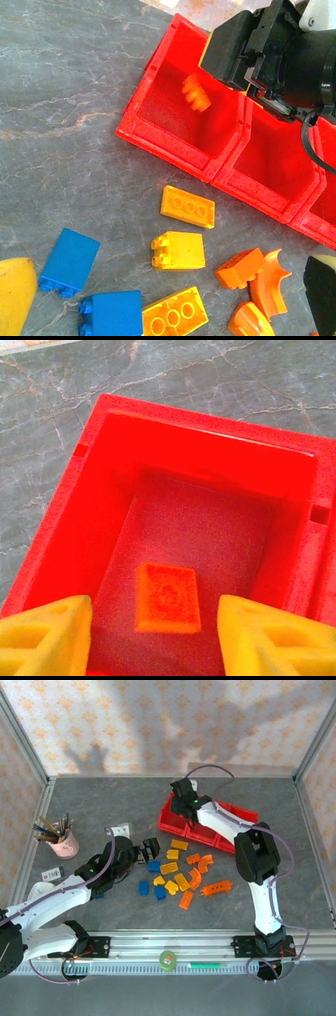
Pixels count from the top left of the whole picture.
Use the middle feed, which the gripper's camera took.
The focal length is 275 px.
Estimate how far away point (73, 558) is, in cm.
14.8
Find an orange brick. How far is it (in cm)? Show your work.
Position in the image: (167, 597)
Endpoints: (136, 598), (197, 598)
Span in pixels = 197 − 136 = 61 px
Real span ≈ 3.3 cm
Distance = focal length × real span ÷ span in pixels = 275 × 3.3 ÷ 61 = 14.9 cm
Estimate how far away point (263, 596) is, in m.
0.137
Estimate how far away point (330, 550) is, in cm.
10.3
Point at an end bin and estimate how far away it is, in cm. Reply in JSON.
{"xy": [208, 462], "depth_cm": 15.5}
